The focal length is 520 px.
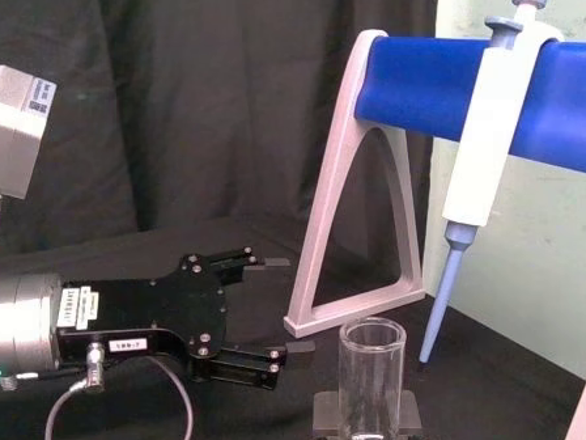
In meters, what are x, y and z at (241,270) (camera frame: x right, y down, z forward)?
(-0.036, 0.036, 0.365)

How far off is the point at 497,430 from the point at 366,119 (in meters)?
0.272

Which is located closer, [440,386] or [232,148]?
[440,386]

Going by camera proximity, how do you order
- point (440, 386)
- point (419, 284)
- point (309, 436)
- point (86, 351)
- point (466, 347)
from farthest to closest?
1. point (419, 284)
2. point (466, 347)
3. point (440, 386)
4. point (309, 436)
5. point (86, 351)

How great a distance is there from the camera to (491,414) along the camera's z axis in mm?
396

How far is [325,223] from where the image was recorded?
0.474m

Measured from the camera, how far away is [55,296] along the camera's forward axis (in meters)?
0.305

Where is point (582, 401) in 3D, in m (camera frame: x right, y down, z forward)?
(0.154, 0.096, 0.258)

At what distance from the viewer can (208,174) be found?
0.777m

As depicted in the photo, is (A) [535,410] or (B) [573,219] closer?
(A) [535,410]

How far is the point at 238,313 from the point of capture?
0.538 meters

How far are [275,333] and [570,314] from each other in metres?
0.495

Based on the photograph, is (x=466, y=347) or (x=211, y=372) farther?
(x=466, y=347)

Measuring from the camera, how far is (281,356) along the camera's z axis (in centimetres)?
31.7

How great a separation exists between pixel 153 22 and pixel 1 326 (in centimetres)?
49.5

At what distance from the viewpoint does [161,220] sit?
0.765 meters

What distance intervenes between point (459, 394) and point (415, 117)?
232 millimetres

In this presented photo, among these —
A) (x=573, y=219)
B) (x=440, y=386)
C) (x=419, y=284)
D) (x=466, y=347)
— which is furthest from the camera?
(x=573, y=219)

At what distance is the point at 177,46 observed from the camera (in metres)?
0.696

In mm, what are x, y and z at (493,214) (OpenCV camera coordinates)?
(328, -10, 823)

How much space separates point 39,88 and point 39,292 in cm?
12.5

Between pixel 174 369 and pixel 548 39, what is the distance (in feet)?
1.179

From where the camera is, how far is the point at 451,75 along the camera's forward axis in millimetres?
360
